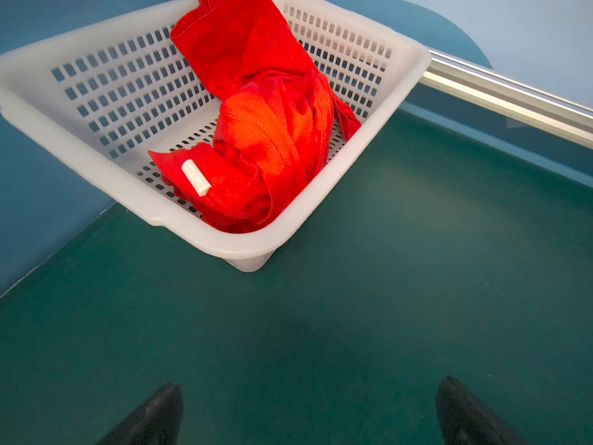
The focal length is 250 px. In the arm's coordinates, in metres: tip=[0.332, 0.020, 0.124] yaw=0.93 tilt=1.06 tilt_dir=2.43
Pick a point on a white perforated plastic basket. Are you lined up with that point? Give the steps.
White perforated plastic basket: at (100, 91)
Where the gripper would land, going straight down: (285, 397)
Offset right in the image ≈ -0.183 m
Offset up in the image ≈ 0.220 m
Image right, in the arm's axes = (cos(yaw), sin(yaw)) = (cos(0.93), sin(0.93)) = (0.598, 0.802)
Image up, in the arm's axes = (-sin(yaw), cos(yaw)) = (-0.802, 0.598)
Move = offset right * image right + offset up * image up = -0.183 * (0.598, 0.802) + 0.220 * (-0.802, 0.598) = (-0.286, -0.015) m
New position = tip + move = (0.332, 0.020) + (-0.286, -0.015) = (0.046, 0.005) m
Distance to move = sqrt((-0.286)^2 + (-0.015)^2) = 0.286 m
Lined up (within 0.02 m)? 0.286 >= 0.02, so no
